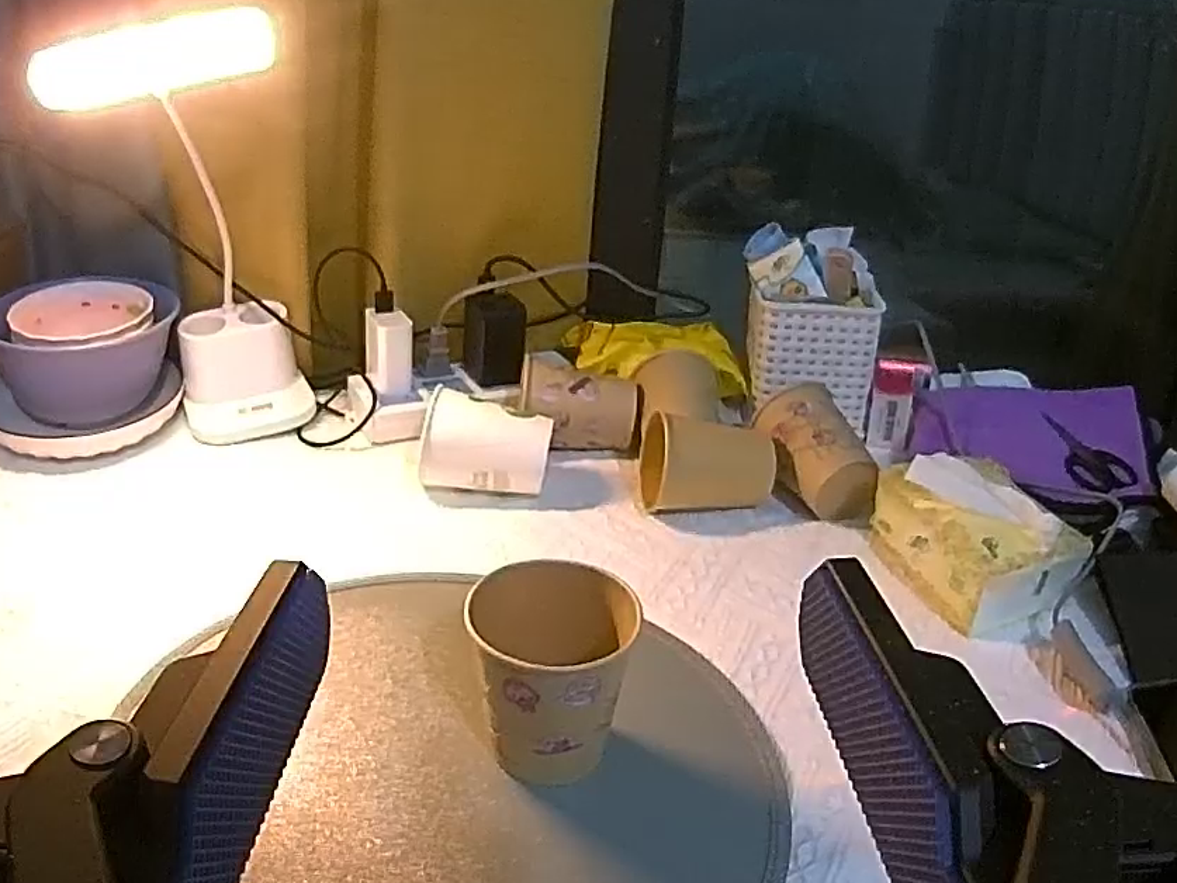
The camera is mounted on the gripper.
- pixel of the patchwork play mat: Not found.
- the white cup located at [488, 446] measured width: 8.6cm.
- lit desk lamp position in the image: [155, 59]
